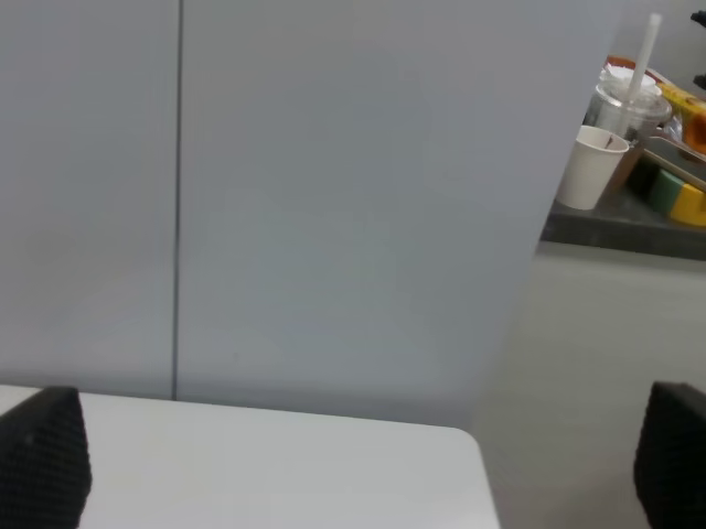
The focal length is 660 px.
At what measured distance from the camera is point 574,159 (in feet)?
2.46

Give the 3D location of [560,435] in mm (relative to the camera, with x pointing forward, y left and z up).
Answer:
(973, -306, -243)

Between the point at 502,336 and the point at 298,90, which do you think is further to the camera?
the point at 502,336

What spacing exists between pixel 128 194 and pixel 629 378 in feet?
2.27

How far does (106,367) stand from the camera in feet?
2.66

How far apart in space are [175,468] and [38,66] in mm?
437

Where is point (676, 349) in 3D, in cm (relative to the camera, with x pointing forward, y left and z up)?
(89.4, -43.5, -10.8)

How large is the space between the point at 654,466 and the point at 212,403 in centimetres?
78.5

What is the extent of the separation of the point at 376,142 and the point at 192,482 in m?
0.42

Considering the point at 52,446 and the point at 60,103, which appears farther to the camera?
the point at 60,103

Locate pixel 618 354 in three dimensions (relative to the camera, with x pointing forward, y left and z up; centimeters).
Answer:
(89.0, -35.6, -11.4)

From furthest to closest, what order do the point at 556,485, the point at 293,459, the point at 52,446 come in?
the point at 556,485 > the point at 293,459 > the point at 52,446

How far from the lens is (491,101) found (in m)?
0.64

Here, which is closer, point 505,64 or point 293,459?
point 505,64

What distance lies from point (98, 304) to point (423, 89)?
43.0 centimetres

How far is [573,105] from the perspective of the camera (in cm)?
64.6

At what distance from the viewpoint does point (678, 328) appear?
34.33 inches

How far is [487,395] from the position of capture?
2.990 feet

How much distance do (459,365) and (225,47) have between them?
472 millimetres

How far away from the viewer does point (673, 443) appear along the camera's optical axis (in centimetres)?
11.0

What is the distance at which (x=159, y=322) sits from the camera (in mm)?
776

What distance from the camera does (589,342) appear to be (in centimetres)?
87.4

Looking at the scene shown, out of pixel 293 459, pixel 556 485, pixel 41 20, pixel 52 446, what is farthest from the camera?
pixel 556 485
